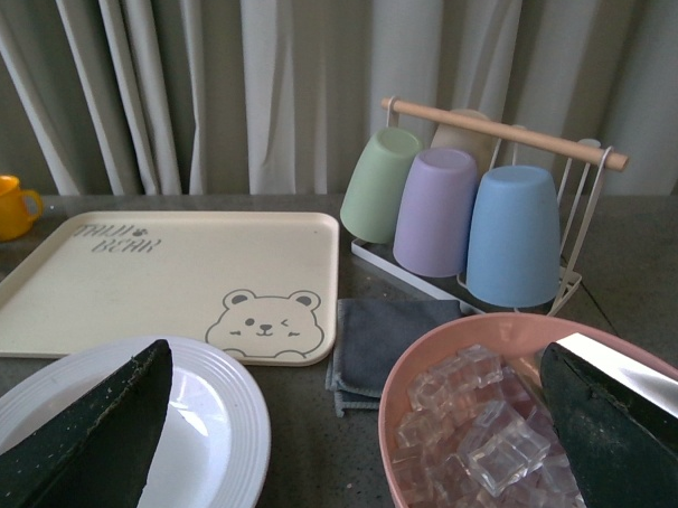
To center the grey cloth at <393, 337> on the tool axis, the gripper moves 6 cm right and 20 cm down.
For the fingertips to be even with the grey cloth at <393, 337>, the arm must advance 24 cm.
